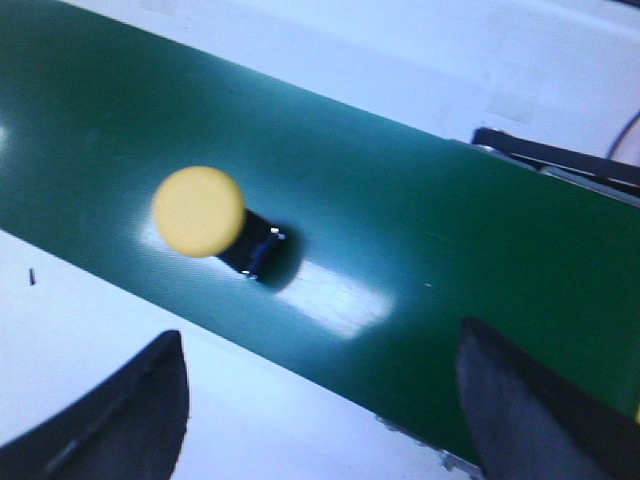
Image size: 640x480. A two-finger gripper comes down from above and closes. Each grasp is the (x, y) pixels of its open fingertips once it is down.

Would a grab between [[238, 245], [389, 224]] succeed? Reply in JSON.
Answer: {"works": false, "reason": "finger_hits_object"}

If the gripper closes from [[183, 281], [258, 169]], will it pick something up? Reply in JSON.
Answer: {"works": true}

